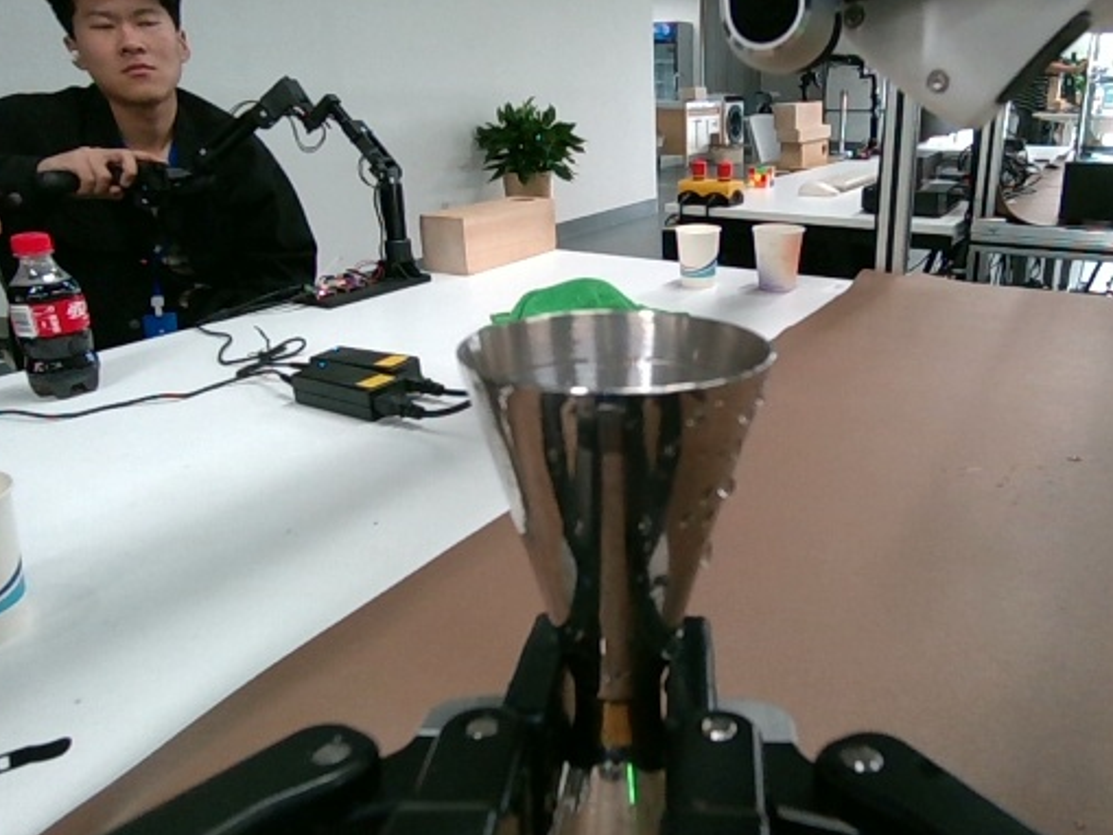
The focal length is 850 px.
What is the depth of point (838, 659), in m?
0.431
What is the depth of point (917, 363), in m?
0.878
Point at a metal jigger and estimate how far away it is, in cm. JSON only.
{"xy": [615, 414], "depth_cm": 10.8}
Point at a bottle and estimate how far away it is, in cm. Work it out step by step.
Position in the image: (47, 309)
Endpoints: (31, 233), (66, 397)
Apparent size = √((66 - 31)² + (397 - 233)²) = 168 px
Actual size ≈ 16.2 cm
Distance from the camera = focal length · actual size / apparent size = 850 · 16.2 / 168 = 82.0 cm
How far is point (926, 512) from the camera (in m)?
0.577
